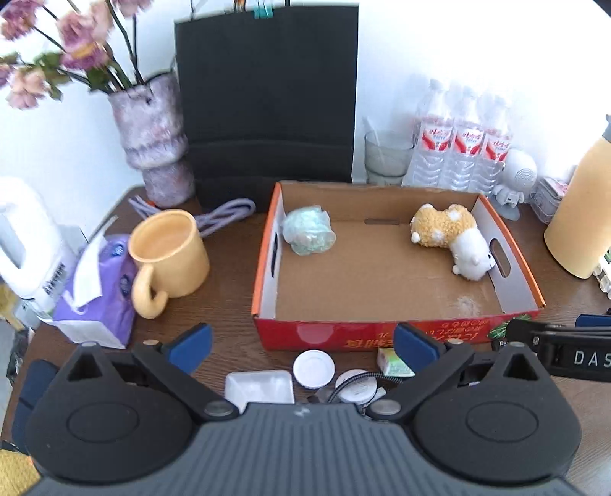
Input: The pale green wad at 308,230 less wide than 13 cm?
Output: Yes
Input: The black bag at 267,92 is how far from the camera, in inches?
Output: 13.3 in
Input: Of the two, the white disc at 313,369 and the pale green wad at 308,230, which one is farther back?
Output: The pale green wad
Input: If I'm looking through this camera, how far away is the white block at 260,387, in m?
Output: 0.237 m
